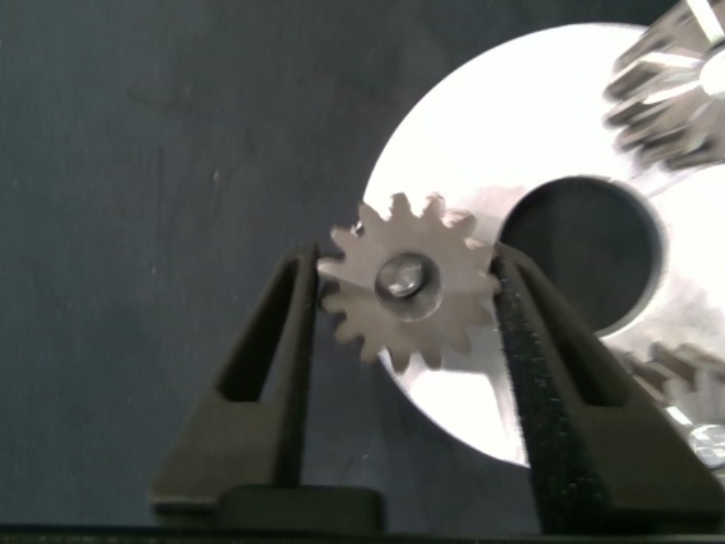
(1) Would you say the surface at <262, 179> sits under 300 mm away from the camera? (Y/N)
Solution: Y.
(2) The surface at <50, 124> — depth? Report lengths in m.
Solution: Approximately 0.172 m.
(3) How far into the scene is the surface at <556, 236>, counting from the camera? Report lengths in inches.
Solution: Approximately 6.1 in.
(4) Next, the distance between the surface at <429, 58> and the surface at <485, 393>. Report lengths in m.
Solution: Approximately 0.108 m.
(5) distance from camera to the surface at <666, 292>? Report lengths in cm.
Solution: Approximately 14.9 cm.
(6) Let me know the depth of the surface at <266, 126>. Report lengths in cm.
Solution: Approximately 16.3 cm.
